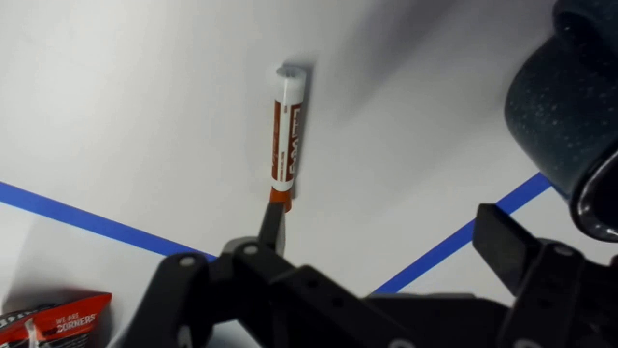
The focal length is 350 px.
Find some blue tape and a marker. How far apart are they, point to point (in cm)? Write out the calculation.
Blue tape: at (537, 184), depth ≈ 30.0 cm
Marker: at (290, 75), depth ≈ 22.2 cm
Gap across the image ≈ 21.6 cm
Depth gap = 30.0 - 22.2 = 7.8 cm
Total distance = √(gap across the image² + depth gap²) = √(21.6² + 7.8²) = 23.0 cm
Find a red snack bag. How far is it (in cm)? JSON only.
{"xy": [54, 325], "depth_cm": 34.1}
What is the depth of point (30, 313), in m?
0.345
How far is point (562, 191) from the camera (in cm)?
18.5
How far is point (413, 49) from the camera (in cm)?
21.9
